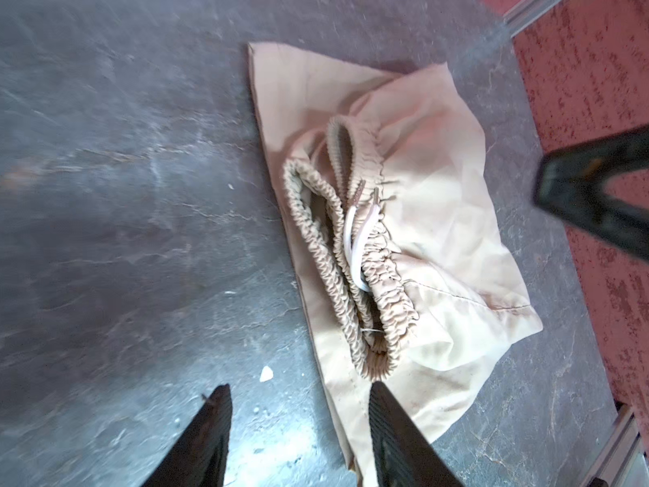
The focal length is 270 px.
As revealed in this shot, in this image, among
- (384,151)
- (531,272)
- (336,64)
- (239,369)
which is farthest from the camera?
(531,272)

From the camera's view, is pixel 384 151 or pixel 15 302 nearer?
pixel 15 302

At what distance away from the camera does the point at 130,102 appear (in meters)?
0.16

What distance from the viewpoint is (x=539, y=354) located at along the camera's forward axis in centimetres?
39.2

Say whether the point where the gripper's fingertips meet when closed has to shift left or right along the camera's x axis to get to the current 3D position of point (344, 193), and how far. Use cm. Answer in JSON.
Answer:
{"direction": "right", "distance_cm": 2.1}

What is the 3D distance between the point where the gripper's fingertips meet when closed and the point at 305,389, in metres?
0.11

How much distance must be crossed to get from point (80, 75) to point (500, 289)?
390 mm

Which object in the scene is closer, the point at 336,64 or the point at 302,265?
the point at 302,265

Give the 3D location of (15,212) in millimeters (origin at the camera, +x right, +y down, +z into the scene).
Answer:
(-153, -15, 121)

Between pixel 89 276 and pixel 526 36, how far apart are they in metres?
0.85

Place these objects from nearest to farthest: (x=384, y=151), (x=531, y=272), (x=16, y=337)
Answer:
(x=16, y=337), (x=384, y=151), (x=531, y=272)

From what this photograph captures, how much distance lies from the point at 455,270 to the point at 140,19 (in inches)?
12.49

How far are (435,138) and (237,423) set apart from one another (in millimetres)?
237

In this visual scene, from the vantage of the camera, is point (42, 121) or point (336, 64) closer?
point (42, 121)

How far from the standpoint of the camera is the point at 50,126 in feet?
0.44

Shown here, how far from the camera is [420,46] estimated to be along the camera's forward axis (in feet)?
1.23

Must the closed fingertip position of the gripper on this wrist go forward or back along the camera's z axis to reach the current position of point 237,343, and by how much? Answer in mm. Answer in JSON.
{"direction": "forward", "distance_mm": 77}

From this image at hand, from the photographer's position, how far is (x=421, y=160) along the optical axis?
21.7cm

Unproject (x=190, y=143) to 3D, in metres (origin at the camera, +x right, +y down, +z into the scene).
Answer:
(-0.091, -0.063, 0.177)

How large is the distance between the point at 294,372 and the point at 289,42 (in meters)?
0.26

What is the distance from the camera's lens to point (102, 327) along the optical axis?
0.436 ft

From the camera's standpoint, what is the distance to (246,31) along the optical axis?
0.22 meters

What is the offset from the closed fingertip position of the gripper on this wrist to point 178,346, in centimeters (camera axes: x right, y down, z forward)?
(-7.5, 0.6, 5.7)

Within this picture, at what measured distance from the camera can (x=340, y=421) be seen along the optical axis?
0.20m

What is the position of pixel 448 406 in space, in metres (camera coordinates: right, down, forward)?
(0.102, 0.127, 0.239)

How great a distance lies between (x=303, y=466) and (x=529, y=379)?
12.82 inches

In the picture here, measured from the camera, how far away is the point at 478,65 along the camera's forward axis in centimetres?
46.7
